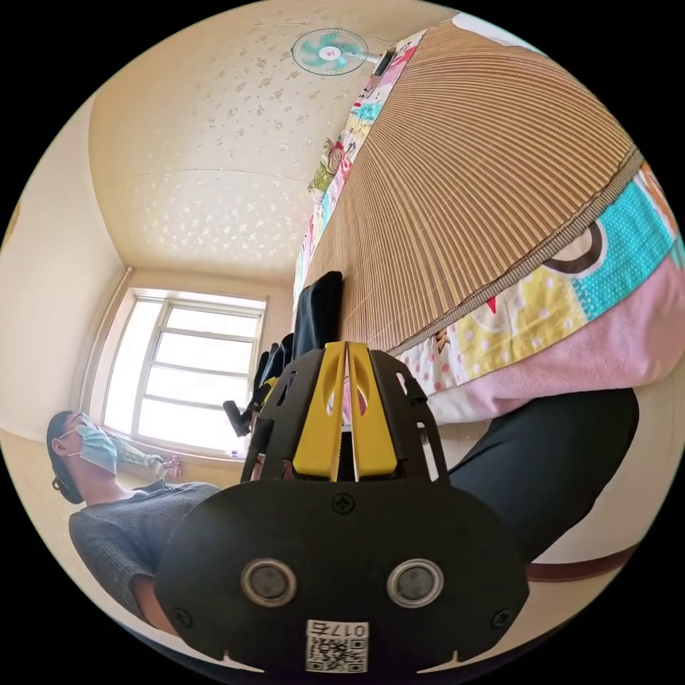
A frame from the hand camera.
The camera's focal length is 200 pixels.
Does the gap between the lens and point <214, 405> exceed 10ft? no
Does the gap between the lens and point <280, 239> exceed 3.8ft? yes
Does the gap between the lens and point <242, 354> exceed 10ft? no
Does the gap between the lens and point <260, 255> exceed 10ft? no
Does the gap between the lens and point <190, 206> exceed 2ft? yes
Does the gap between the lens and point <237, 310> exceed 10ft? no
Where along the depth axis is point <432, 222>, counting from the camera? 0.7ft
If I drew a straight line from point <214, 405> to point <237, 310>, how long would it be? 3.7ft
